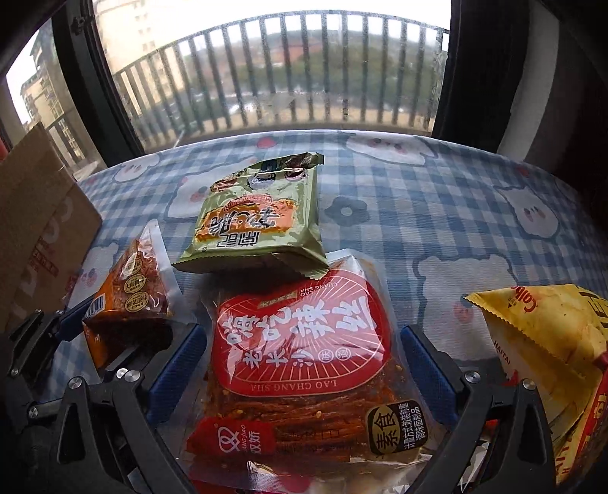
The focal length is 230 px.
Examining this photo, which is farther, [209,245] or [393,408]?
[209,245]

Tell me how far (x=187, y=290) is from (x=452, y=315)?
170 mm

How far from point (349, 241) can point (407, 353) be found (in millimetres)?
82

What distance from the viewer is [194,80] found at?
1327 millimetres

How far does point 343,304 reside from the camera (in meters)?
0.102

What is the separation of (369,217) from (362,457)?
0.148 metres

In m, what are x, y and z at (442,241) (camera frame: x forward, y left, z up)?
(0.148, -0.101, 0.014)

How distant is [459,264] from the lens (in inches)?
5.38

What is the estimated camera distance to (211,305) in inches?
5.29

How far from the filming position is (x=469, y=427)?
4.0 cm

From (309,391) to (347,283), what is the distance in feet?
0.173

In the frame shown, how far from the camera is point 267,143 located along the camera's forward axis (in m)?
0.232

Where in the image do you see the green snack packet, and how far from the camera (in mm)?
[262,220], 126 mm

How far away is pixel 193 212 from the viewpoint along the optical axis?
182 mm

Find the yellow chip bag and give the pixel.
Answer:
(551, 364)

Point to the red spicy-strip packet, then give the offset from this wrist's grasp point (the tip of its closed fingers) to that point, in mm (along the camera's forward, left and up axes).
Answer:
[304, 364], offset (-43, 0, -5)

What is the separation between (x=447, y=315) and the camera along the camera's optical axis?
0.390 feet

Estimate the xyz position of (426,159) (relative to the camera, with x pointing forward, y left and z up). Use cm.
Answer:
(20.2, -12.9, 10.5)

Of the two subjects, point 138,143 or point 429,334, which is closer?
point 429,334

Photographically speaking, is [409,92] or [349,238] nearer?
[349,238]
